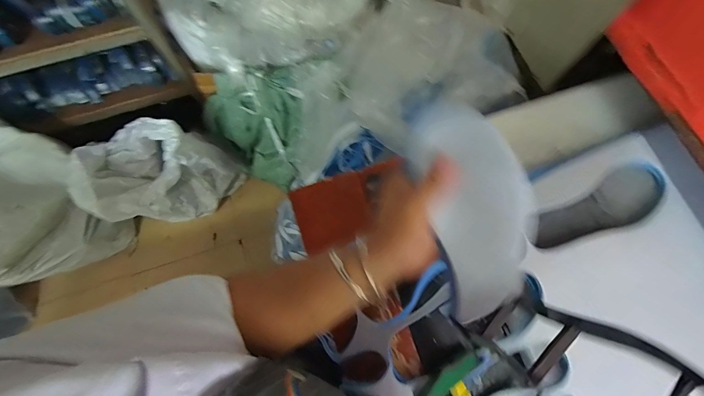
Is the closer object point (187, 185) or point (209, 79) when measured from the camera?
point (209, 79)

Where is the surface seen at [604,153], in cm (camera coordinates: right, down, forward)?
(37.9, -6.7, 48.5)

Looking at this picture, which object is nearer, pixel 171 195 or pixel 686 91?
pixel 686 91

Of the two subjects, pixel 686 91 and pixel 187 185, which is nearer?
pixel 686 91

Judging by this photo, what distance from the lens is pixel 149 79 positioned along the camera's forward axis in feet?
3.873

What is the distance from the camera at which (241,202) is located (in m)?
1.487

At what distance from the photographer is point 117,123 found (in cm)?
118.6

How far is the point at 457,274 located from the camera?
30.2 centimetres

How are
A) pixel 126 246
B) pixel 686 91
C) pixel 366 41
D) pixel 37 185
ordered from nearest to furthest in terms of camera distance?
pixel 686 91 < pixel 366 41 < pixel 37 185 < pixel 126 246

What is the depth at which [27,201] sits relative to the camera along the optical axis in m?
1.005

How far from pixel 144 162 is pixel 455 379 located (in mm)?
1281

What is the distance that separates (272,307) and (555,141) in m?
0.479

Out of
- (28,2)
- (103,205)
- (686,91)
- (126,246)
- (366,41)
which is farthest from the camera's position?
(126,246)

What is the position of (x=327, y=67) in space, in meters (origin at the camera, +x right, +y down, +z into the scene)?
(-0.056, -0.298, 0.737)

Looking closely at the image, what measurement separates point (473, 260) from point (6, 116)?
4.666 feet

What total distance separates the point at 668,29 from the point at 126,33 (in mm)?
1192

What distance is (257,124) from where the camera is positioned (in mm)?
1147

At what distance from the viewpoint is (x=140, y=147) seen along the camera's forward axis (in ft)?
3.873

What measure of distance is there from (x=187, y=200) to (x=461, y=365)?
1.294 metres

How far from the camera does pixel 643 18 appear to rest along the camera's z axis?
1.415 feet

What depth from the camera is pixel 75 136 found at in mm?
1162

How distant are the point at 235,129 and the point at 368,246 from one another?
1062 mm

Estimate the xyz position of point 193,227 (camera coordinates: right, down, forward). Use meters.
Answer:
(-0.703, 0.133, 1.435)
